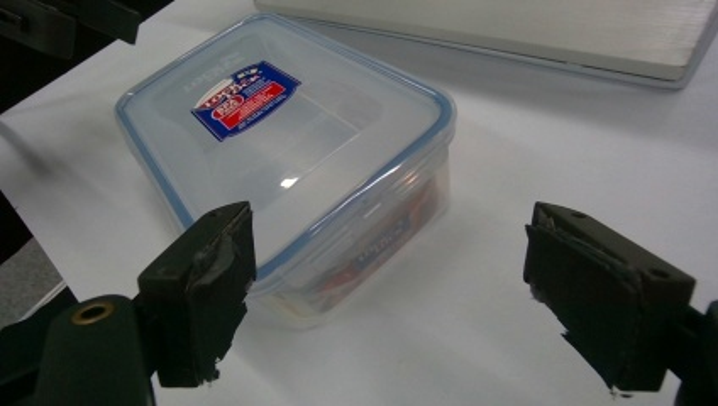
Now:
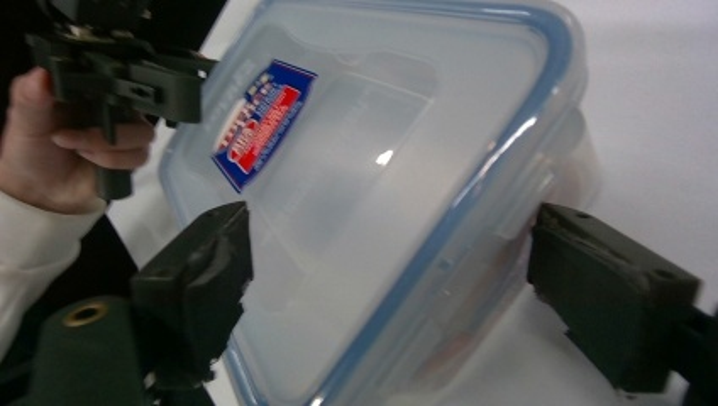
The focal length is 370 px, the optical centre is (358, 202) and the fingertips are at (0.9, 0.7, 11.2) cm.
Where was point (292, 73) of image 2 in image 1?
[279, 75]
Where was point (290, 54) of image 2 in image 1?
[277, 62]
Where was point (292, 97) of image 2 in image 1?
[277, 90]
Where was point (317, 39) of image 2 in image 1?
[301, 58]
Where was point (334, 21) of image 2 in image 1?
[316, 51]
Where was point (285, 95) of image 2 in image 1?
[271, 87]
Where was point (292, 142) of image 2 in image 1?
[271, 120]
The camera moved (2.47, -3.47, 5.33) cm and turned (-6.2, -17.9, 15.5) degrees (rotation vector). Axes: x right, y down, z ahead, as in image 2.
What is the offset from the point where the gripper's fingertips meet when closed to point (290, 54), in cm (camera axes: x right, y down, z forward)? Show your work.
Match in image 1: (277, 62)
Lens distortion: small
With the camera's turn undone = (277, 62) rotated by (6.2, 17.9, -15.5) degrees = (351, 32)
Parallax in x = 351 - 290 = 61 px
Pixels from centre = 351 - 358 = -7 px
Depth = (focal length * move right - pixels from centre * move ahead) / parallax = (370 * 2.47 - (-7) * 5.33) / 61 = (913.9 - (-37.31)) / 61 = 951.21 / 61 = 15.6 cm
Right of the camera = (x - centre x) * depth / focal length = (290 - 358) * 15.6 / 370 = -2.9 cm
Down from the camera = (y - centre y) * depth / focal length = (54 - 202) * 15.6 / 370 = -6.2 cm
From the fingertips = (right, down, depth) - fingertips = (-2.9, -6.2, 15.6) - (0.9, 0.7, 11.2) = (-3.8, -6.9, 4.4) cm
Between the fingers? no
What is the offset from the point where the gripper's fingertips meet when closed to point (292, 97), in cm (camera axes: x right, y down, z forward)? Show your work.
Match in image 1: (277, 90)
Lens distortion: small
With the camera's turn undone = (277, 90) rotated by (6.2, 17.9, -15.5) degrees = (359, 60)
Parallax in x = 359 - 292 = 67 px
Pixels from centre = 359 - 358 = 1 px
Depth = (focal length * move right - pixels from centre * move ahead) / parallax = (370 * 2.47 - 1 * 5.33) / 67 = (913.9 - 5.33) / 67 = 908.57 / 67 = 13.6 cm
Right of the camera = (x - centre x) * depth / focal length = (292 - 358) * 13.6 / 370 = -2.4 cm
Down from the camera = (y - centre y) * depth / focal length = (97 - 202) * 13.6 / 370 = -3.9 cm
From the fingertips = (right, down, depth) - fingertips = (-2.4, -3.9, 13.6) - (0.9, 0.7, 11.2) = (-3.3, -4.6, 2.4) cm
Between the fingers? no
